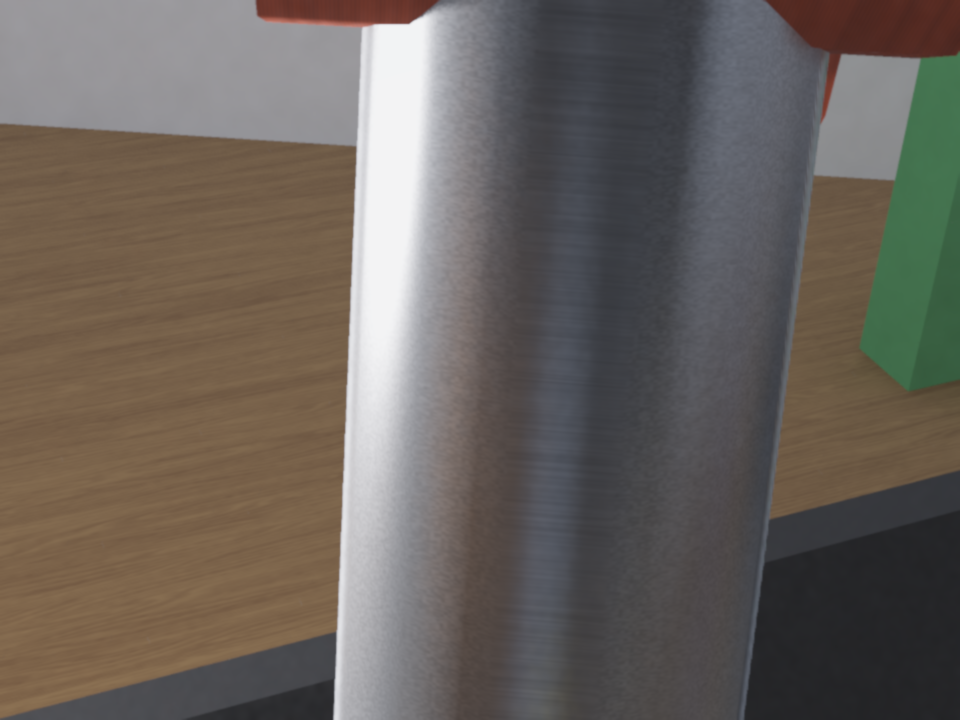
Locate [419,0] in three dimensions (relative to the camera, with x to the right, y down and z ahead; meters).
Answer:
(-0.010, -0.059, 0.307)

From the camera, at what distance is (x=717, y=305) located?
0.321m

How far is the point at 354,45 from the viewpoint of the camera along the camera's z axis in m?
2.979

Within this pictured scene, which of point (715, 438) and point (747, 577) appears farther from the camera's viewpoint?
point (747, 577)

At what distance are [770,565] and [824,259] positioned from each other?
7.446 feet

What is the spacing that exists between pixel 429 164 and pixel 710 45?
51 mm

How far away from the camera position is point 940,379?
8.457ft

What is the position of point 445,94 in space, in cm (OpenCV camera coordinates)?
(-0.6, -4.4, 31.1)

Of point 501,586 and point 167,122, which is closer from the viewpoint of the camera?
point 501,586

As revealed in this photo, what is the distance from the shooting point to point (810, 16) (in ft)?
1.010

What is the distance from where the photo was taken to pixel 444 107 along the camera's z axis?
1.023 feet

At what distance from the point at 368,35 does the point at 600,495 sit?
9.1cm

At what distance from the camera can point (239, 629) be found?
6.792 ft

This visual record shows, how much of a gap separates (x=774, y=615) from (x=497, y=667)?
1.110 ft

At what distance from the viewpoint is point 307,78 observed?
118.53 inches

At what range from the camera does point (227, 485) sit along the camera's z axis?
228.7 centimetres

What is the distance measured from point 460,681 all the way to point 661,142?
107 mm

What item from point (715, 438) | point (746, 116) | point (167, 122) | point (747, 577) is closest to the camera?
point (746, 116)

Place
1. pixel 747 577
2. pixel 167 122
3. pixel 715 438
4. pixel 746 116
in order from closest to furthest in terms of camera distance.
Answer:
1. pixel 746 116
2. pixel 715 438
3. pixel 747 577
4. pixel 167 122

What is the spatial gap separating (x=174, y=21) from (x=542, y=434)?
2.736 meters

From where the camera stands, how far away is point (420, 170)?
1.046 ft

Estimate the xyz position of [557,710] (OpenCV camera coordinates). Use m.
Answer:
(0.014, 0.064, 0.342)
